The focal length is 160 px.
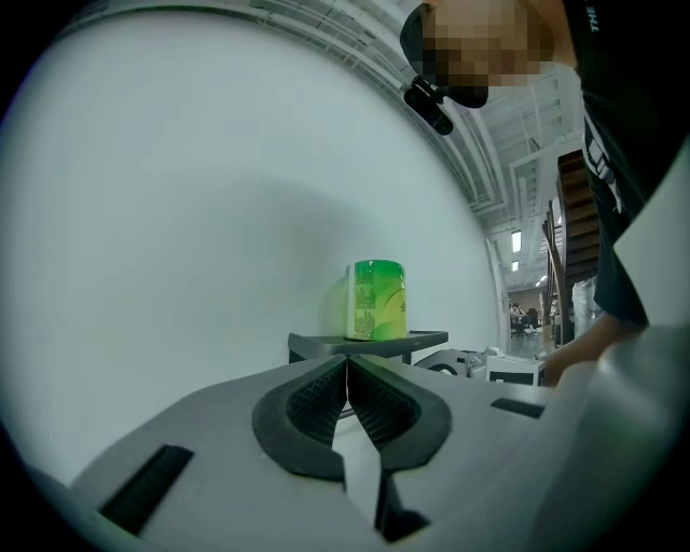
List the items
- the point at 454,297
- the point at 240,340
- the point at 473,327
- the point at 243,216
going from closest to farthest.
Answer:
the point at 240,340 → the point at 243,216 → the point at 454,297 → the point at 473,327

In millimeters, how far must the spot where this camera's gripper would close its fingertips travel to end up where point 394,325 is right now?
96

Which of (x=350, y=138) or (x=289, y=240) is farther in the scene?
(x=350, y=138)

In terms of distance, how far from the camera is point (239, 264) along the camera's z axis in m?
0.175

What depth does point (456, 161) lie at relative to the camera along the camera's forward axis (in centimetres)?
133.4

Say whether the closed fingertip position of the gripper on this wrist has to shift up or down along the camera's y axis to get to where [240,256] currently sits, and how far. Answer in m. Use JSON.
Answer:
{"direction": "up", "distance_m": 0.077}

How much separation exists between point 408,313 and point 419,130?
163.4 centimetres

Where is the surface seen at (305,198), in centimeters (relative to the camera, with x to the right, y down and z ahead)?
(-6.7, -12.7, 25.0)

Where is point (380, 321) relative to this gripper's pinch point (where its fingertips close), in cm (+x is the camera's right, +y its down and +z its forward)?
(3.3, 0.2, 7.9)

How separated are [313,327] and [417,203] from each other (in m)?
0.564

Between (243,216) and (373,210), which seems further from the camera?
(373,210)

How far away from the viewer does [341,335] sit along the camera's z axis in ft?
0.803

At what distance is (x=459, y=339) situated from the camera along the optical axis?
1.962ft

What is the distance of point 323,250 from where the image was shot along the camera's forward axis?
25.4 centimetres

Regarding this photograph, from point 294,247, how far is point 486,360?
0.306m

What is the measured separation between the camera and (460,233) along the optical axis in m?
0.949

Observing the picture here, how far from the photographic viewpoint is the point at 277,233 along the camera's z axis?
0.695 feet

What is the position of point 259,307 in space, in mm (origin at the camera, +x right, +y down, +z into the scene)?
(-105, 39, 181)

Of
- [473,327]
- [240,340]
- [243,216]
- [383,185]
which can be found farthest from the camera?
[473,327]

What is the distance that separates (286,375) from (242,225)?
7.50 inches

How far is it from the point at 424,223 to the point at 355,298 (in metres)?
0.476

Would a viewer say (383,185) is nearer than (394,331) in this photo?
No

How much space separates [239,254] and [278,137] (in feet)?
0.785

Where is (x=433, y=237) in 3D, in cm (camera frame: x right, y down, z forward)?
(33.8, -14.6, 57.2)

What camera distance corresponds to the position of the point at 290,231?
22.5 centimetres

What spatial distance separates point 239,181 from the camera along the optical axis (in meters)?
0.186

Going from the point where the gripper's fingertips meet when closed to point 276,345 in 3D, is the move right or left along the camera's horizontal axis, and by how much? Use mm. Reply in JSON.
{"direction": "left", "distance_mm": 94}
